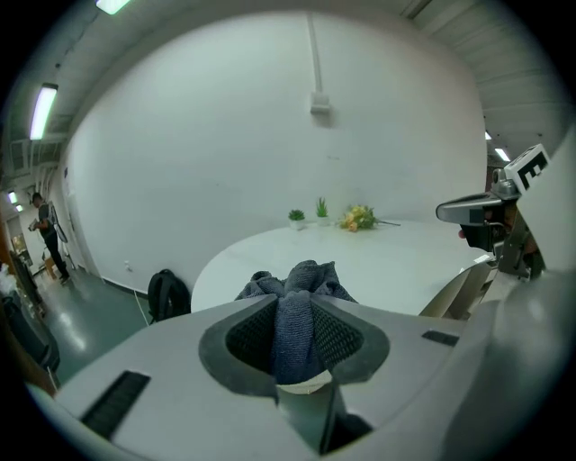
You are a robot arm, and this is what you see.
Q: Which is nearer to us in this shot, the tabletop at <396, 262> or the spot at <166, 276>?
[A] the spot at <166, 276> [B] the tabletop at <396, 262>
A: [B] the tabletop at <396, 262>
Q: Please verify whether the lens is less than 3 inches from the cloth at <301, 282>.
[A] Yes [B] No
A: [B] No
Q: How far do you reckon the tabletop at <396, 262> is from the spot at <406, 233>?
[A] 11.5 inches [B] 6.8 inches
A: [A] 11.5 inches
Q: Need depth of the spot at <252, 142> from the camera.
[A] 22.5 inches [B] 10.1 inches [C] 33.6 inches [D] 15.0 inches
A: [A] 22.5 inches
